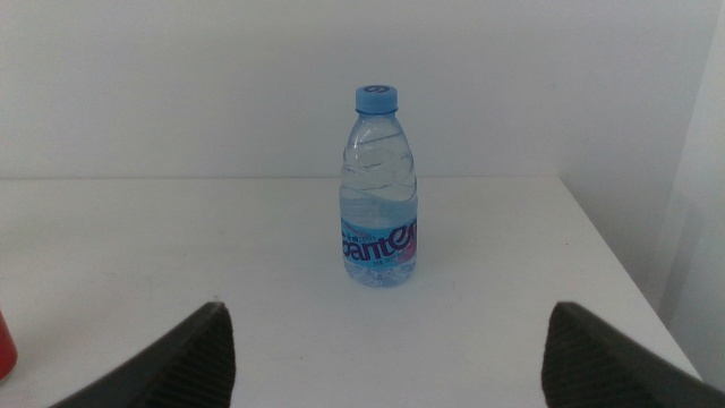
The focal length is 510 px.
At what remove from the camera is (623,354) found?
90 millimetres

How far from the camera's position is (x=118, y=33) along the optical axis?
585mm

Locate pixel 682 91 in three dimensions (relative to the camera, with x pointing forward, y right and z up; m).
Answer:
(0.585, 0.373, 0.131)

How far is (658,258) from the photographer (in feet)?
2.21

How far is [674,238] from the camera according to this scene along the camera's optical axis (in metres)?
0.64

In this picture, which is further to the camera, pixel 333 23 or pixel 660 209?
pixel 660 209

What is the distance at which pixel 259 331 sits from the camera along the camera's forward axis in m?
0.40

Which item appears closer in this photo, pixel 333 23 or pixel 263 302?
pixel 263 302

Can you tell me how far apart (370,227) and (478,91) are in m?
0.27

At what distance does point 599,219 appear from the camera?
2.188 feet

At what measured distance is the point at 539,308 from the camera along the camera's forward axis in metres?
0.42

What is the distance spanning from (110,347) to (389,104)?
0.900ft

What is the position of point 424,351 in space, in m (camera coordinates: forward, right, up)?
(0.373, 0.050, -0.106)

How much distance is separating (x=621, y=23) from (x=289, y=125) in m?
0.39

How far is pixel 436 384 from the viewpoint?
0.34 m

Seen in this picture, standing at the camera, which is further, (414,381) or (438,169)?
(438,169)

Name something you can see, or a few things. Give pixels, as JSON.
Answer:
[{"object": "water bottle", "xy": [380, 192]}, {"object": "red can", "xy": [3, 346]}]

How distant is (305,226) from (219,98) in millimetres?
198
